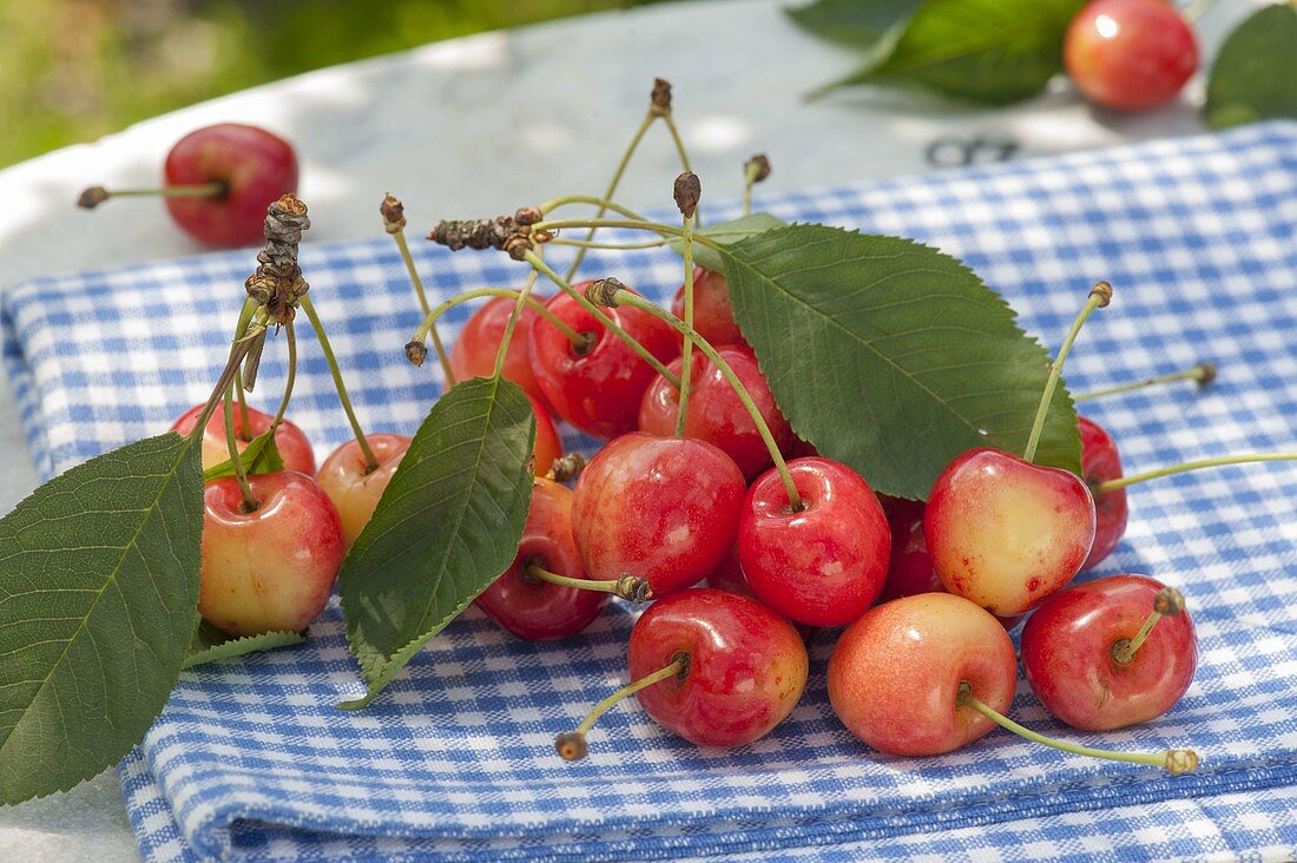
<question>The green leaf near column 893, row 355 and the red and yellow cherry near column 219, row 183: how much farther off is the second one?</question>
<answer>0.11m</answer>
<question>What's the depth of the cherry near column 709, row 670 in this frame?</question>
<answer>0.31m</answer>
<question>Is pixel column 1072, row 215 more remote from the camera than the red cherry near column 921, row 673? (yes/no)</question>
<answer>yes</answer>
<question>Estimate depth: the cherry stem near column 1153, row 759.</question>
<answer>0.30m</answer>
<question>From the camera's point of view, which is nearer: pixel column 127, row 216 or pixel column 1182, row 446?</question>
<answer>pixel column 1182, row 446</answer>
<question>What distance is pixel column 243, row 691 from the camera at?</question>
<answer>0.32m</answer>
<question>What's the distance between the red and yellow cherry near column 219, row 183 and the cherry stem near column 1153, row 759?</question>
<answer>0.21m</answer>
